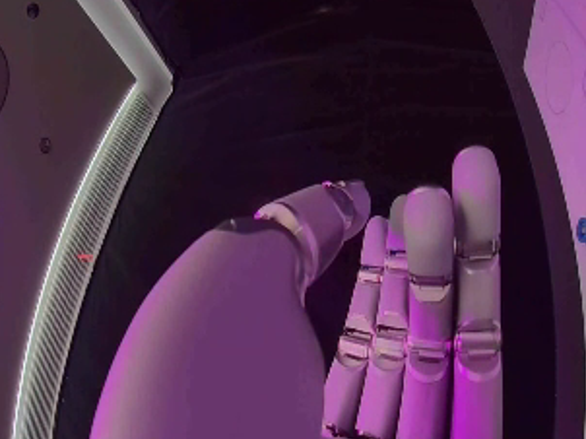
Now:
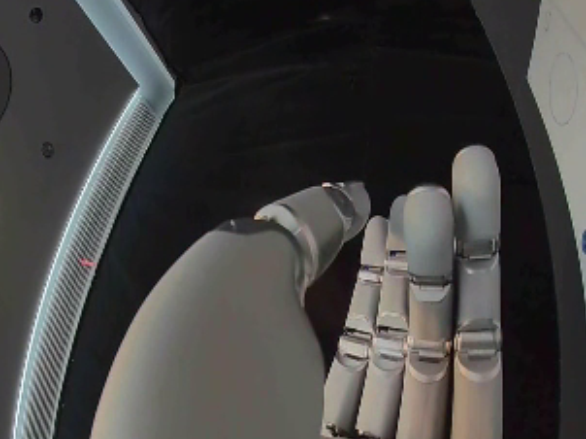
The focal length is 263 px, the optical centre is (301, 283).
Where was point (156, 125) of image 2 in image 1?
[154, 118]
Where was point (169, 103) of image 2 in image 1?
[167, 97]
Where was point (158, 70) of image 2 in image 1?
[155, 64]
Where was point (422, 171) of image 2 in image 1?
[419, 166]
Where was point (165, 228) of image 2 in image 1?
[163, 222]
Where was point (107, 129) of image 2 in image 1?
[105, 123]
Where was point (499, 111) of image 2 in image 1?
[497, 104]
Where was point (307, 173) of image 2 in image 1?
[305, 168]
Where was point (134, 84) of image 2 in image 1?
[132, 78]
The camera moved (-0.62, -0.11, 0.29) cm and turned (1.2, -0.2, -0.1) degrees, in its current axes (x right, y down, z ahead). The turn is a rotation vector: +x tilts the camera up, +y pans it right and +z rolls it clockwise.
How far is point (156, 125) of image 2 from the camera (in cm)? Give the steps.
In image 1: (154, 118)
Lens distortion: too large to triangulate
Depth ≈ 143.4 cm
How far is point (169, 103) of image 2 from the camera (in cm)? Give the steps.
In image 1: (167, 97)
Lens distortion: too large to triangulate
Depth ≈ 148.1 cm
